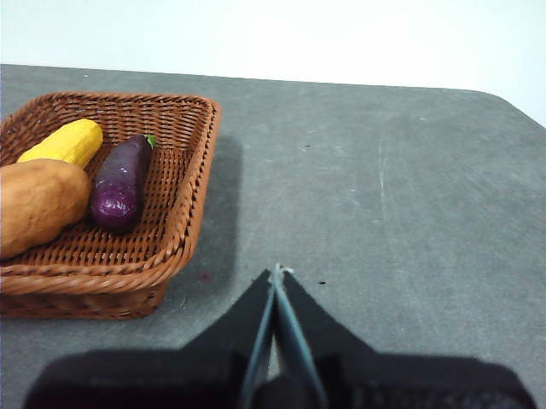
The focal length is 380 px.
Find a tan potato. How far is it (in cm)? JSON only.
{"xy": [44, 192], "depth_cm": 26.1}
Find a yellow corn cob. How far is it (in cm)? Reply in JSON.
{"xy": [74, 142], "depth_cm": 35.2}
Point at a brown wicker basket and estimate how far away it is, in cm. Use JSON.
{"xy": [94, 273], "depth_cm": 20.0}
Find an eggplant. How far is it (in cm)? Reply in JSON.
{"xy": [116, 202], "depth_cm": 28.3}
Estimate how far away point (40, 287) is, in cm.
19.4
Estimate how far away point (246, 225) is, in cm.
34.7
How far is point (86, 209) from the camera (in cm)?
29.5
